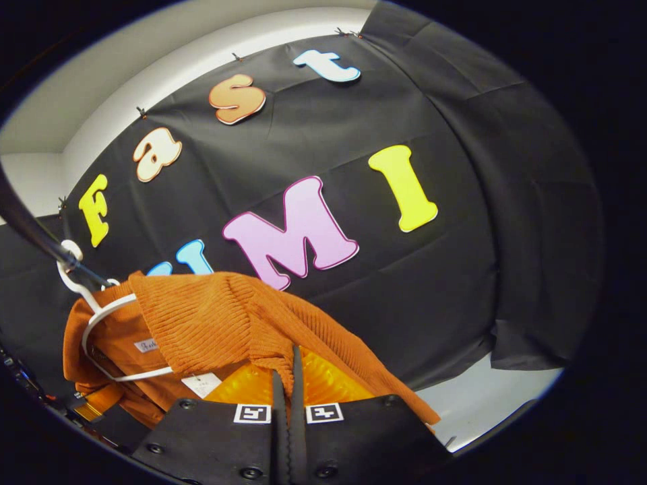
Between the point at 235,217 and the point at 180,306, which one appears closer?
the point at 180,306

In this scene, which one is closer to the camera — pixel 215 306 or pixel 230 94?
pixel 215 306

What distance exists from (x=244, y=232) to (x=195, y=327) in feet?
1.754

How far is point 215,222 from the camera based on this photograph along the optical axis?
1.990 feet

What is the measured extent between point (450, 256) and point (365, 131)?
0.560 metres

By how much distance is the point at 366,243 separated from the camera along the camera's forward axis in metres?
0.647

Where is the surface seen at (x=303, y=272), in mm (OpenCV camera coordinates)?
(-58, 102, 637)

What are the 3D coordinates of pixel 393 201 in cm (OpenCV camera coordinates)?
(22.4, -14.3, 64.2)

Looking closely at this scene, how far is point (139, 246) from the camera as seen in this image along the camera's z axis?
588 mm

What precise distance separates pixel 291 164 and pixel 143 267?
0.689 metres

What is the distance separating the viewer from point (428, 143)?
2.061ft

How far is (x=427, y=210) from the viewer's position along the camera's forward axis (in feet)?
2.147

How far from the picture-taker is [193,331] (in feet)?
0.347

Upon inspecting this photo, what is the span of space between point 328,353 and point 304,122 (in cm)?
70.2

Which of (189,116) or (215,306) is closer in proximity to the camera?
(215,306)

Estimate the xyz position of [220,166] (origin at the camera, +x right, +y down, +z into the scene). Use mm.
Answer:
(-315, -281, 588)

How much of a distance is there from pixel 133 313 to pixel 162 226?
61.8cm

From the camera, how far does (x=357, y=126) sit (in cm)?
60.7

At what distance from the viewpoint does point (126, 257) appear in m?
0.586

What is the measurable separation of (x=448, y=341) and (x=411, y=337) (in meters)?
0.239

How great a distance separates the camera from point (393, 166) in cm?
62.9
